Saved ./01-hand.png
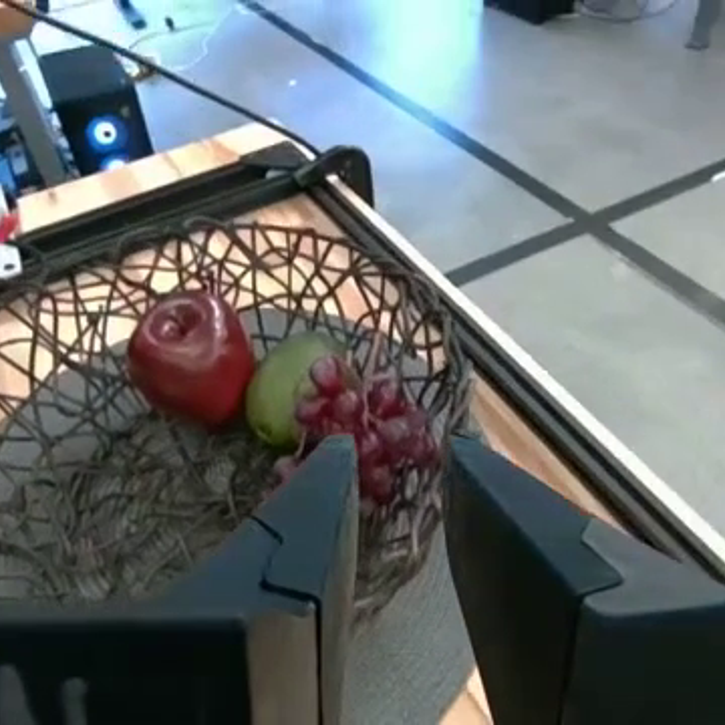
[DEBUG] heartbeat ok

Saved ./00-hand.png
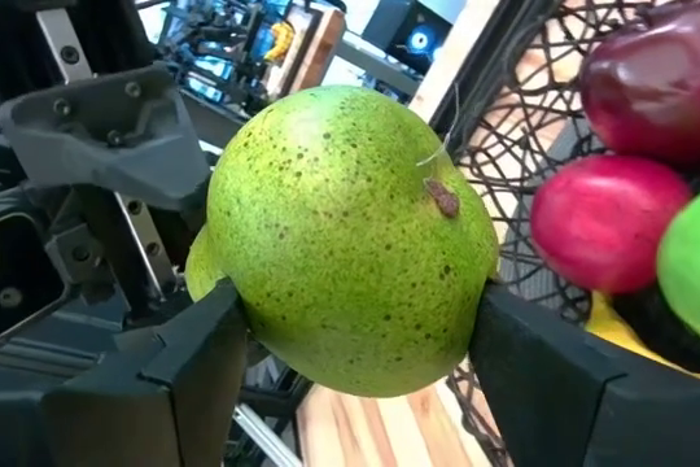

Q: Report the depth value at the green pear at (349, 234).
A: 8.6 cm
